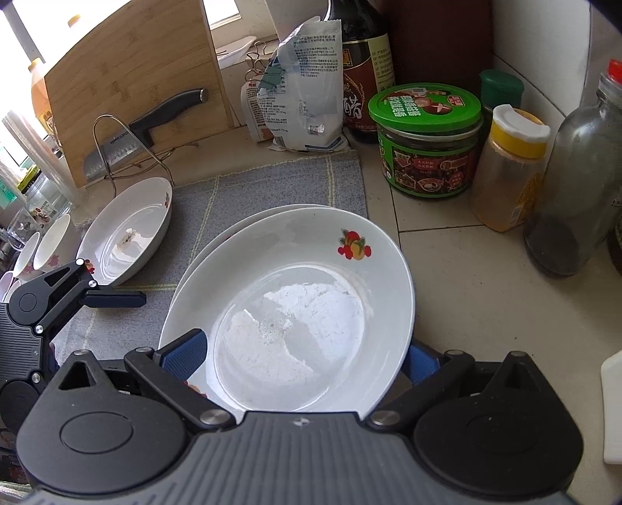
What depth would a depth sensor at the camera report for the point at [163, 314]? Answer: 0.261 metres.
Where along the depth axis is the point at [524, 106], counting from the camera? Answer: 0.160 metres.
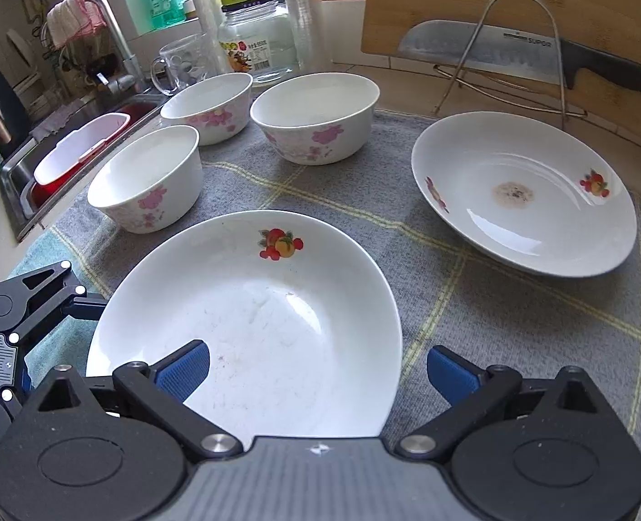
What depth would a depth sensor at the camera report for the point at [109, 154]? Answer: 0.414 metres.
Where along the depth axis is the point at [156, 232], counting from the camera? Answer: 0.268 metres.
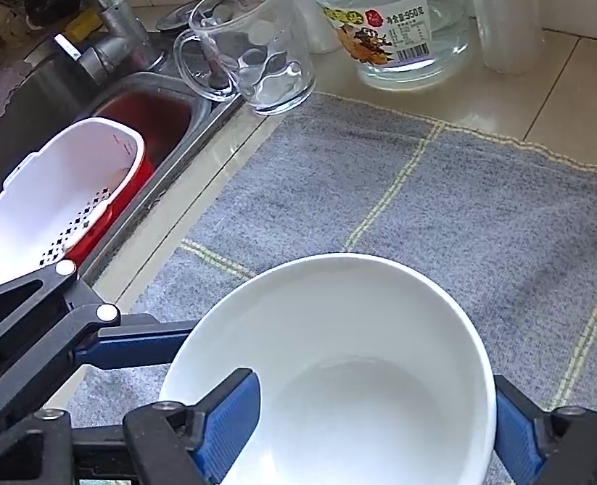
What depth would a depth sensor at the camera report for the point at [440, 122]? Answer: 0.351 metres.
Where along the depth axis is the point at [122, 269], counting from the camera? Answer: 0.395 metres.
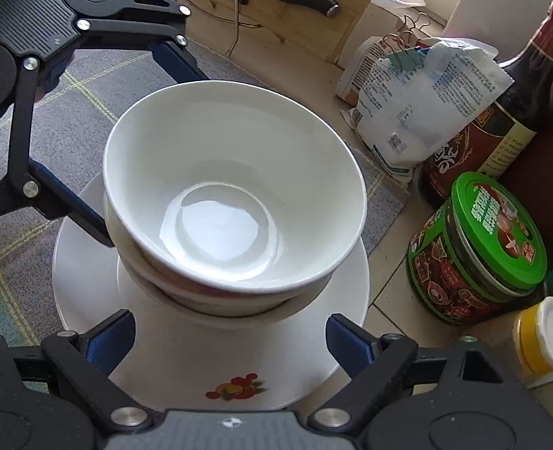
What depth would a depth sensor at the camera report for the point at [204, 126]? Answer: 0.145 metres.
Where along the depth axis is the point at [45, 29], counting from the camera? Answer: 0.124 metres.
